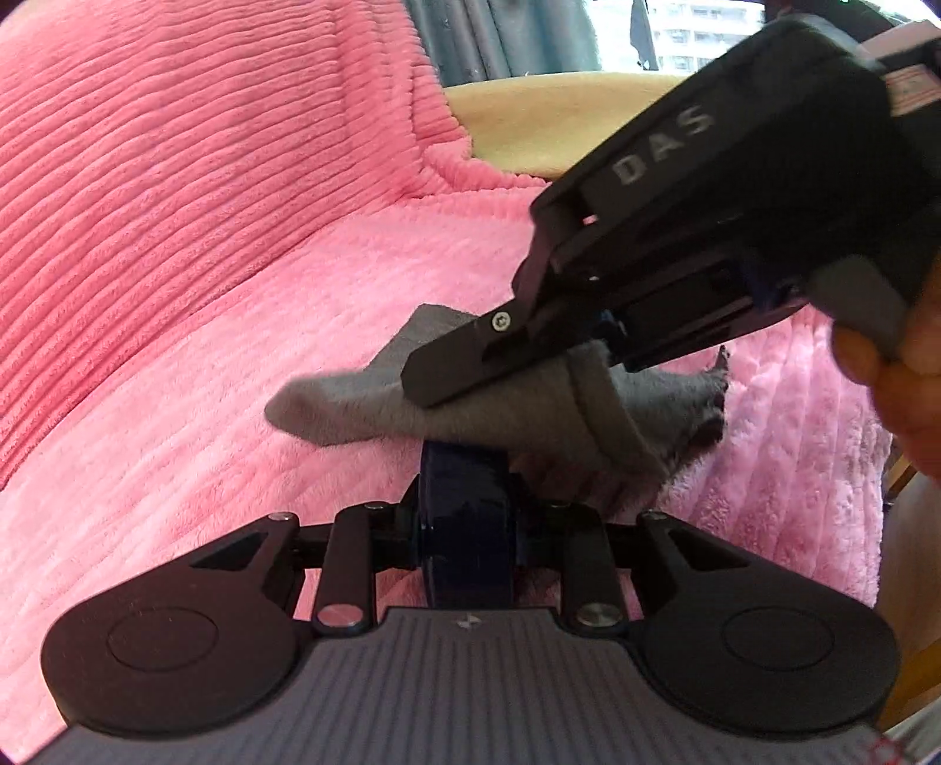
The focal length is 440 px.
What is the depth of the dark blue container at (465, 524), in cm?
10.9
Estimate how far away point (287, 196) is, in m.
0.410
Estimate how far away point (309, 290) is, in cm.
35.3
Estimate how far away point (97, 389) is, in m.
0.279
